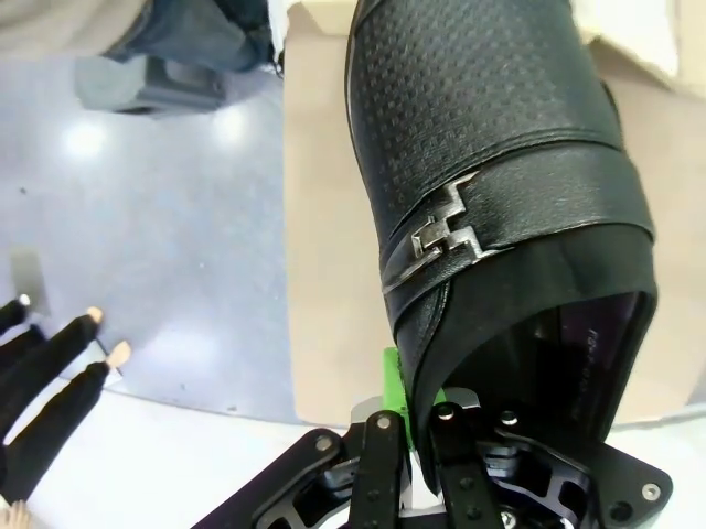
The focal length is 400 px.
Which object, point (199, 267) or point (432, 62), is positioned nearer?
point (432, 62)

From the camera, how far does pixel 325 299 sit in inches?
16.87

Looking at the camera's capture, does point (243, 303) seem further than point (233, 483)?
No

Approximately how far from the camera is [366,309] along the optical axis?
0.429 m

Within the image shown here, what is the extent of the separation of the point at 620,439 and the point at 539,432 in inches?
72.60

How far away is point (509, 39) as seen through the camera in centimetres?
9.6

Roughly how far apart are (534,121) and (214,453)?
2.125 metres

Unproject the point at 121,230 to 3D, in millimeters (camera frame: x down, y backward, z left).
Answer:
(-166, -1440, 957)

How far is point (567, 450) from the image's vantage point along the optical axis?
83 mm

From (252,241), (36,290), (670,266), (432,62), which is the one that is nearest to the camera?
(432,62)

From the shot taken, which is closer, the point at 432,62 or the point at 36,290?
the point at 432,62

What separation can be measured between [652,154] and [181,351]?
5.759 feet

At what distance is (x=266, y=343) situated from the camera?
1553 mm

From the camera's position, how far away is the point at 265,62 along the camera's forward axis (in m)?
1.000

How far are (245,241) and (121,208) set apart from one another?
560mm

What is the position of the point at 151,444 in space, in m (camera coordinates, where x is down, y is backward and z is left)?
(0.950, -1.859, 1.122)

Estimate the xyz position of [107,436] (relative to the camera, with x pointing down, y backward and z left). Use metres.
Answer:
(0.974, -1.899, 1.464)

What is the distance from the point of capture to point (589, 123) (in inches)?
3.52

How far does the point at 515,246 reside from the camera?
8.7 cm

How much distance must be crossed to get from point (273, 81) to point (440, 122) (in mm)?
1267

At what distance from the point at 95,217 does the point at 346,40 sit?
154.8 centimetres

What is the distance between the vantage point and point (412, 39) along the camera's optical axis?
0.107 m

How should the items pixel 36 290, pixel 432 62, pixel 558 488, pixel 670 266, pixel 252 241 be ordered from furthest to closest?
1. pixel 36 290
2. pixel 252 241
3. pixel 670 266
4. pixel 432 62
5. pixel 558 488
